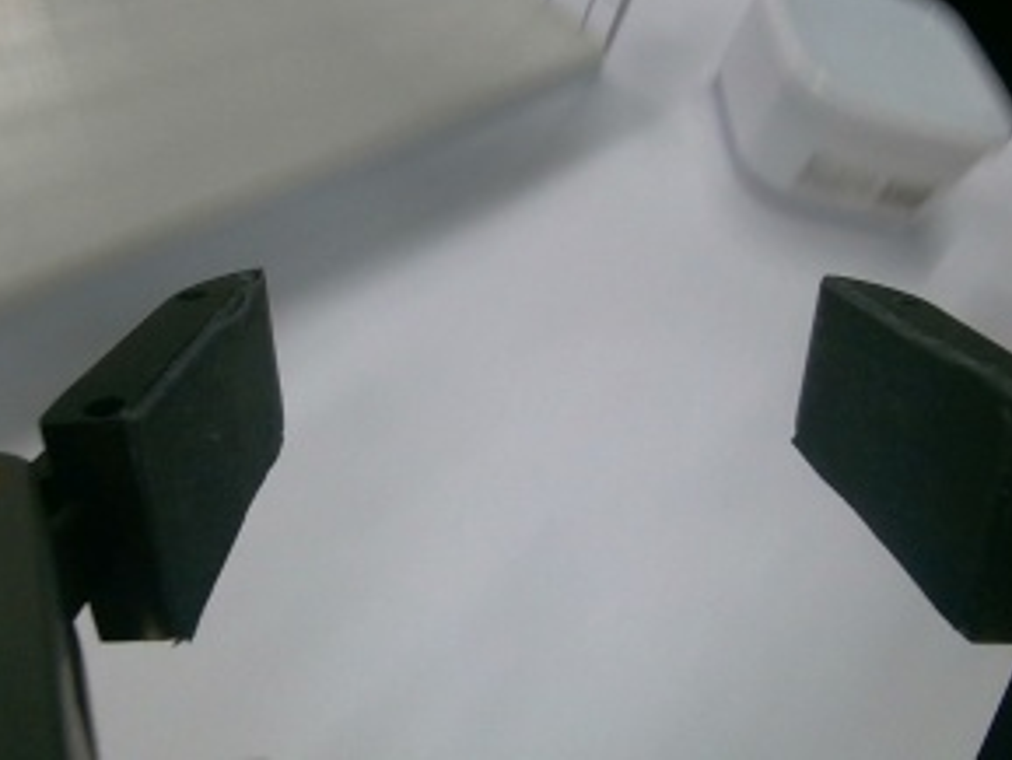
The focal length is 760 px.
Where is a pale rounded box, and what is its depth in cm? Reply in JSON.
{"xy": [870, 85], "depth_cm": 32.3}
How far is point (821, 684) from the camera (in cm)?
22.9
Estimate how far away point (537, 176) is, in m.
0.33
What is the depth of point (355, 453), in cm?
23.6
